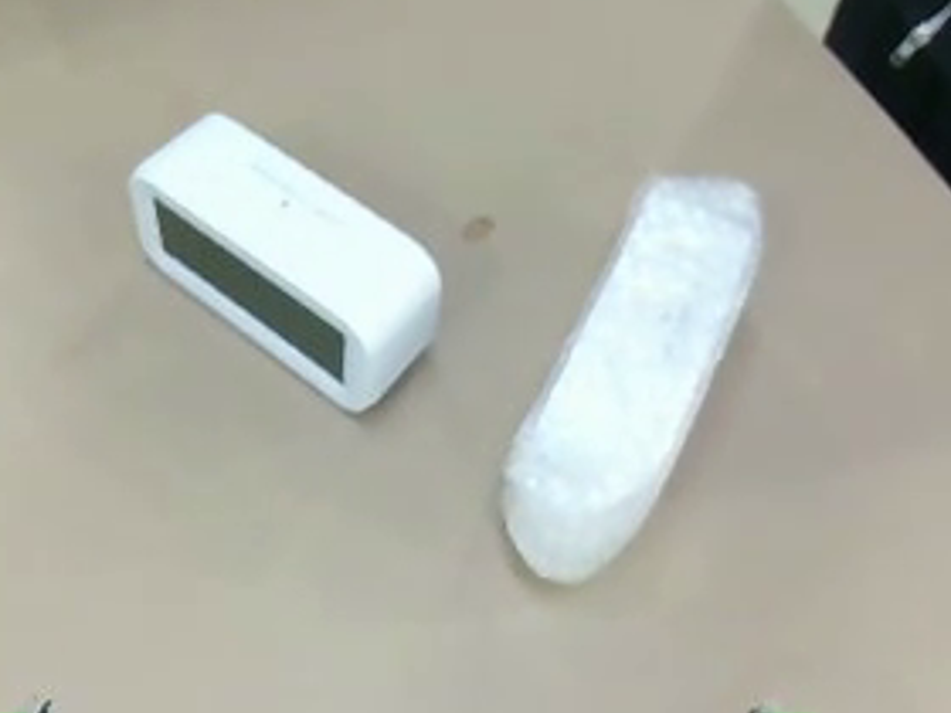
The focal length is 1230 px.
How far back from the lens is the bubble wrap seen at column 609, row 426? roughly 17.0 in
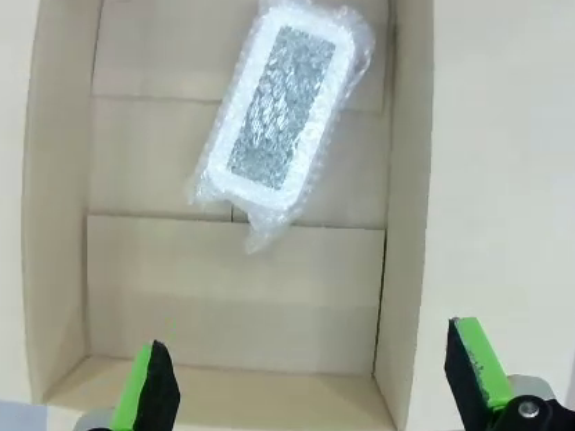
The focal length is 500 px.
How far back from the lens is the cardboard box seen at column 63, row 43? roughly 12.9 in
